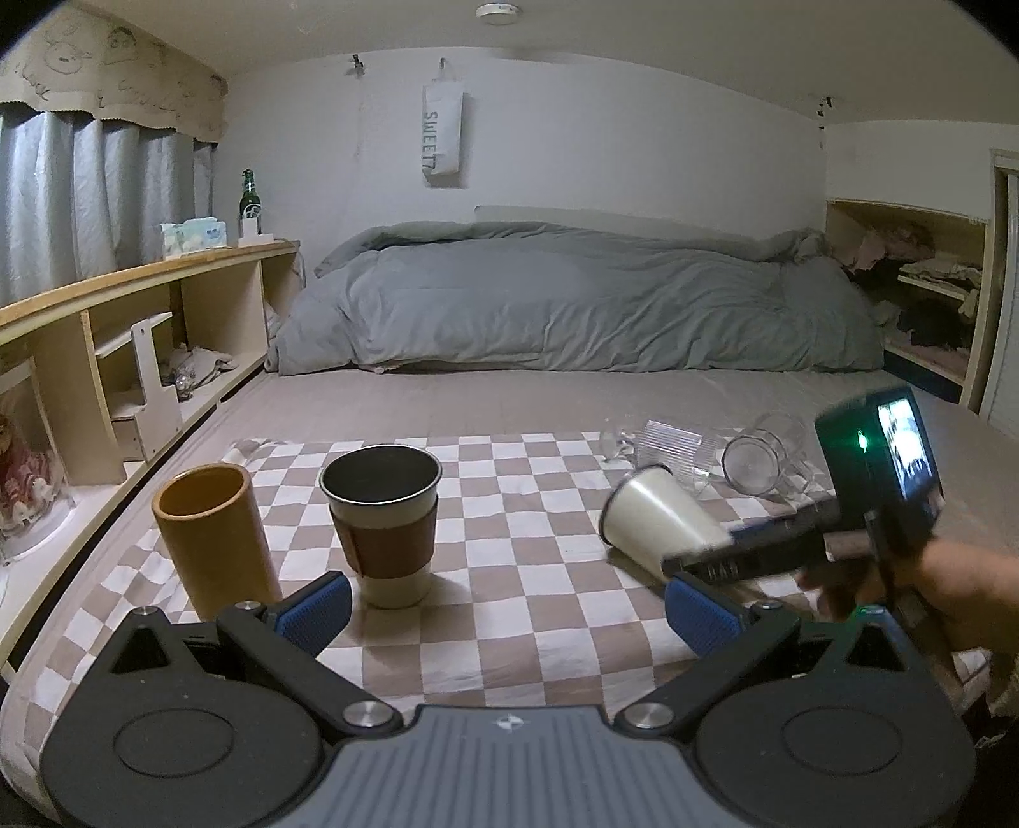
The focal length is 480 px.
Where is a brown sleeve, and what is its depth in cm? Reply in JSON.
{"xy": [390, 552], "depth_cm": 30.5}
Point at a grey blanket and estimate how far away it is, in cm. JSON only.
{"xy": [574, 306], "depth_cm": 114.8}
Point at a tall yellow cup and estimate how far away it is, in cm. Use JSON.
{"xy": [214, 539], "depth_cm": 24.1}
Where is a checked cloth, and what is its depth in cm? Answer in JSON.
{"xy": [510, 612], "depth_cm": 34.1}
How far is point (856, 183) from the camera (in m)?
1.192
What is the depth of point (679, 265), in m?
1.293
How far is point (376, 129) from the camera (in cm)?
116.0
